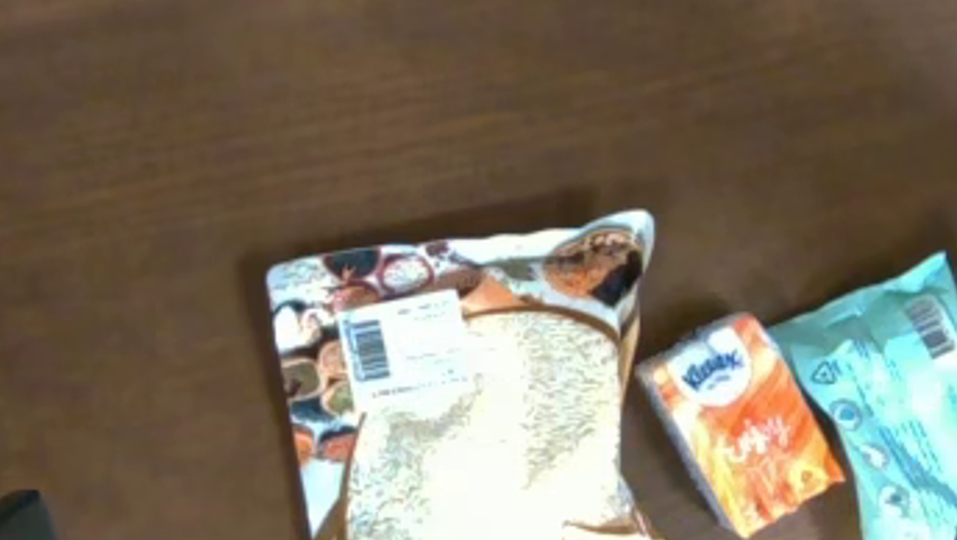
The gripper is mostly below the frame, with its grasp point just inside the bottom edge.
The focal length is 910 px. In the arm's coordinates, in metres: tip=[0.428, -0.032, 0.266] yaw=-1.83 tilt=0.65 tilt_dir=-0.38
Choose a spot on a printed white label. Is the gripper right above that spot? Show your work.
Printed white label: at (404, 338)
Going straight down, the gripper lands at: (447, 431)
Offset right in the image ≈ -0.018 m
Offset up in the image ≈ 0.036 m
Image right, in the arm's axes = (cos(yaw), sin(yaw)) = (cos(-1.83), sin(-1.83)) = (-0.256, -0.967)
Image up, in the arm's axes = (-sin(yaw), cos(yaw)) = (0.967, -0.256)
Move = offset right × image right + offset up × image up = -0.018 × (-0.256, -0.967) + 0.036 × (0.967, -0.256) = (0.039, 0.008) m
Target = tip + move = (0.428, -0.032) + (0.039, 0.008) = (0.467, -0.024) m
Length of the move = √(0.039² + 0.008²) = 0.040 m
Lined up (within 0.02 m)? 0.040 ≥ 0.02, so no
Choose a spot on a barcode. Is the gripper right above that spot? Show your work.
Barcode: at (930, 321)
Going straight down, the gripper lands at: (447, 431)
Offset right in the image ≈ 0.191 m
Offset up in the image ≈ 0.044 m
Image right, in the arm's axes = (cos(yaw), sin(yaw)) = (cos(-1.83), sin(-1.83)) = (-0.256, -0.967)
Image up, in the arm's axes = (-sin(yaw), cos(yaw)) = (0.967, -0.256)
Move = offset right × image right + offset up × image up = 0.191 × (-0.256, -0.967) + 0.044 × (0.967, -0.256) = (-0.006, -0.196) m
Target = tip + move = (0.428, -0.032) + (-0.006, -0.196) = (0.422, -0.228) m
Length of the move = √((-0.006)² + (-0.196)²) = 0.196 m
Lined up (within 0.02 m)? 0.196 ≥ 0.02, so no
